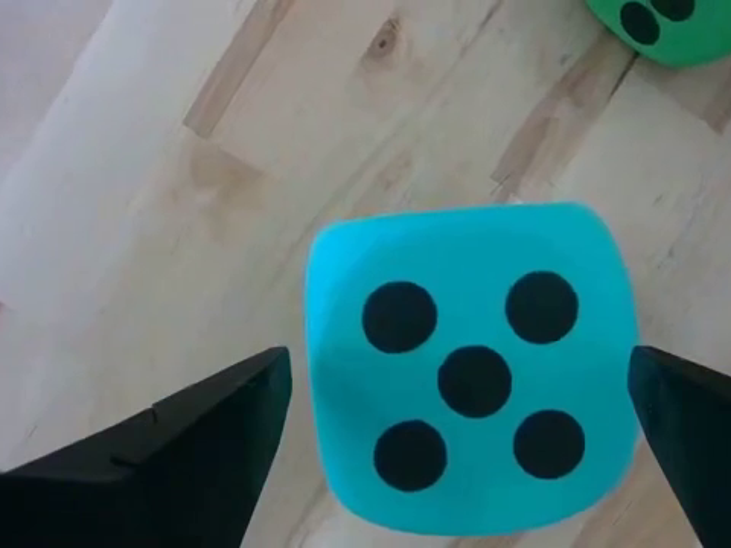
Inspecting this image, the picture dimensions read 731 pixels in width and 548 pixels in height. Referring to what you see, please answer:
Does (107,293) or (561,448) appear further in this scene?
(107,293)

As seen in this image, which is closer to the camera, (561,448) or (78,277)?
(561,448)

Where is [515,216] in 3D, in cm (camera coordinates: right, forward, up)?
(3.3, 10.7, 1.3)

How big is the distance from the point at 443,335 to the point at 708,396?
2.04 inches

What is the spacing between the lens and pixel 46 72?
7.79 inches

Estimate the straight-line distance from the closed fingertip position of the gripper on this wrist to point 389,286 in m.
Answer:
0.024

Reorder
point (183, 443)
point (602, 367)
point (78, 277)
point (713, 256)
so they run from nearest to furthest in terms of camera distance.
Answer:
point (183, 443) < point (602, 367) < point (713, 256) < point (78, 277)

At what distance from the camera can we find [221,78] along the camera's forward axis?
0.192 meters

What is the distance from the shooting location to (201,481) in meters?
0.073

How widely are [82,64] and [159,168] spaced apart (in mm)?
47

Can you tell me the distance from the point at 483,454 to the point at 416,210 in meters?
0.103

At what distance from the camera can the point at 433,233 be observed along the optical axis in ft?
0.354

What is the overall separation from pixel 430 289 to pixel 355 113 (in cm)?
10.5

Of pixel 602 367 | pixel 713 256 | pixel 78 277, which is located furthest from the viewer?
pixel 78 277

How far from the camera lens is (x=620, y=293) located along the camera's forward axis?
0.105 meters

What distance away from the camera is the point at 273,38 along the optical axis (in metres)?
0.190

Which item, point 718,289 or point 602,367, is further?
point 718,289

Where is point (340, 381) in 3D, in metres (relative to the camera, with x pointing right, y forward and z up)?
(-0.005, 0.112, -0.024)

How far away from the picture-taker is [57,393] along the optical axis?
205 mm

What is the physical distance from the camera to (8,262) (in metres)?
0.204

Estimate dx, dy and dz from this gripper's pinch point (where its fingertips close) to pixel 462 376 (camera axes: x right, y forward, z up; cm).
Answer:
(0.0, 0.1, -0.3)

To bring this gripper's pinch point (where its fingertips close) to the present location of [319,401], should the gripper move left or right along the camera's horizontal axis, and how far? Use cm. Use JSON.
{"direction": "left", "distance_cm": 3.2}

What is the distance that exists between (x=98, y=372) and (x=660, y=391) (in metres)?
0.198

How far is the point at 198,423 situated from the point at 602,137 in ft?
0.573

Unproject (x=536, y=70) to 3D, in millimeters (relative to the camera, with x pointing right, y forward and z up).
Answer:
(65, 182, 78)

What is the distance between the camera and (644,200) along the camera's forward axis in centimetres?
18.1

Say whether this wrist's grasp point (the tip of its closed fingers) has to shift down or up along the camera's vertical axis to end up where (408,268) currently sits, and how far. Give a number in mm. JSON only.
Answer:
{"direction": "up", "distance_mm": 21}
